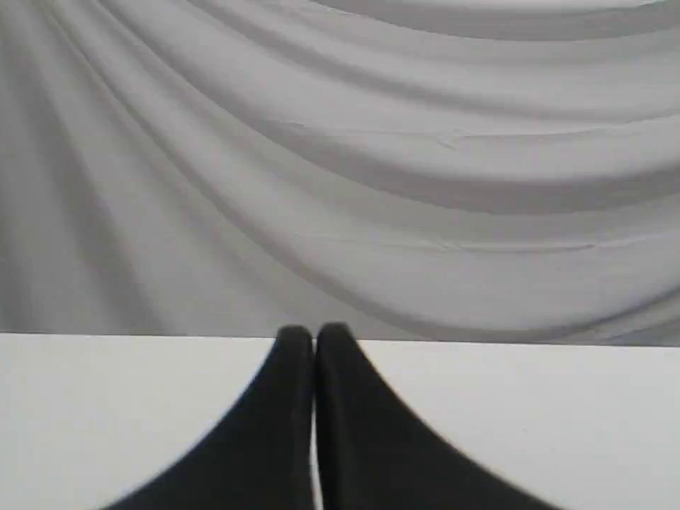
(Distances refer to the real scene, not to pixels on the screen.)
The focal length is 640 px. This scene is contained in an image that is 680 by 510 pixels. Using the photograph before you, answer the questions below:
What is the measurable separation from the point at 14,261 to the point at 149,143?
0.42 meters

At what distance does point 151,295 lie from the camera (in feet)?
4.28

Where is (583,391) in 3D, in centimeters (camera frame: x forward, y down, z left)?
(63.2, 12.8, -23.0)

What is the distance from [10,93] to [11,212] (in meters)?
0.25

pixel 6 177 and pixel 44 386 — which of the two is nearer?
pixel 44 386

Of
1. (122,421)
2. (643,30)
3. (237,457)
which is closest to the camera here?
(237,457)

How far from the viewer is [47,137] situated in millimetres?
1248

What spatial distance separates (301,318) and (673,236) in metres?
0.72

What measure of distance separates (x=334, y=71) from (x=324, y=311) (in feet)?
1.54

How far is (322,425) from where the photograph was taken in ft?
0.31

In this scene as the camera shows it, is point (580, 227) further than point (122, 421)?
Yes

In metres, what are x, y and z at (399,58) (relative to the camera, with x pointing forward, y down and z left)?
(1.151, -0.357, -0.109)

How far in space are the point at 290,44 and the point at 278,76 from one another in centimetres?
6.3

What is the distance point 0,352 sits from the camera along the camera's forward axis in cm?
68.9

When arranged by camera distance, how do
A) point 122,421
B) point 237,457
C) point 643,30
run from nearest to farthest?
point 237,457, point 122,421, point 643,30

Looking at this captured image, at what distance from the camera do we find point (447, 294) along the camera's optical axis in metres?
1.26

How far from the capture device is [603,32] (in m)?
1.12

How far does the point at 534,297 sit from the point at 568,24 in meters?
0.51

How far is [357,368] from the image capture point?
0.324 ft

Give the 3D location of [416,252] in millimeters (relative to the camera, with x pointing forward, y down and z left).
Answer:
(1237, -5, -147)

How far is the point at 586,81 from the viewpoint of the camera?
114.6cm

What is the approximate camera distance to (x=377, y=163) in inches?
46.26

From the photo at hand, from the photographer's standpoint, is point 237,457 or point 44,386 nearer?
point 237,457
